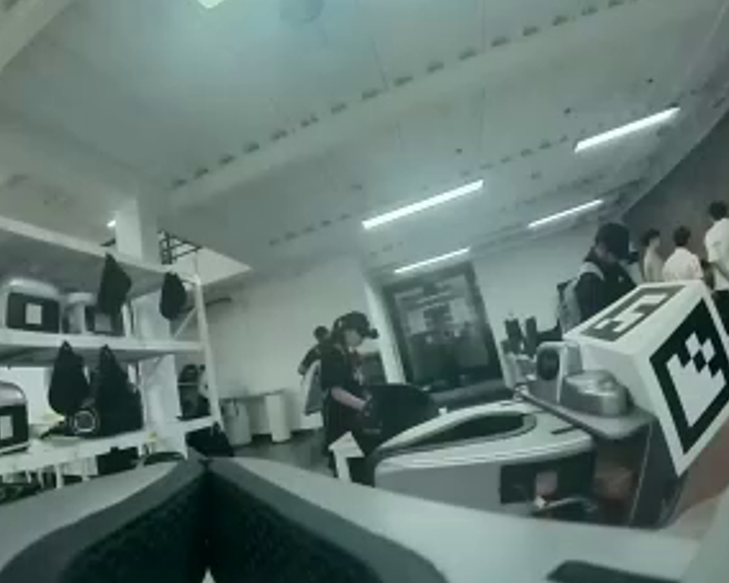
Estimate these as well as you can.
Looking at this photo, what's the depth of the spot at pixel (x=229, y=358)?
About 5.406 m from the camera.
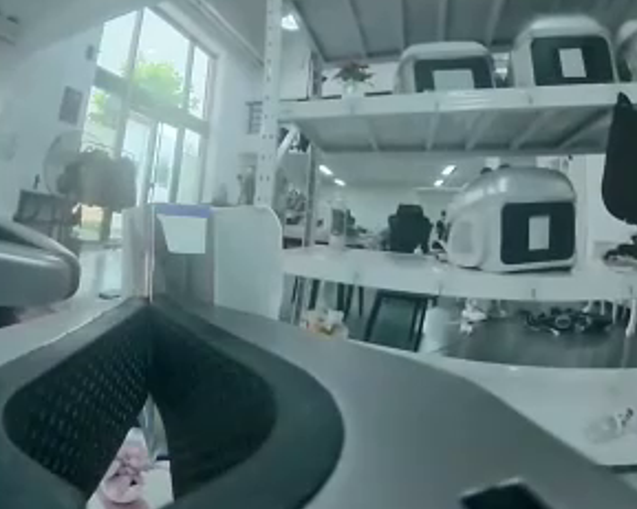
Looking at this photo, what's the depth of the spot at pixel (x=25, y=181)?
About 2.417 m from the camera.
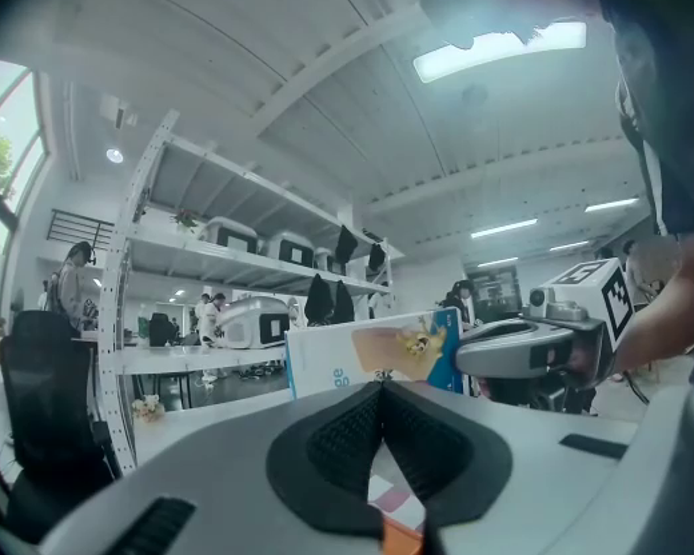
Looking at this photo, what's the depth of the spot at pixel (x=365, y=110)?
About 1.480 m from the camera.
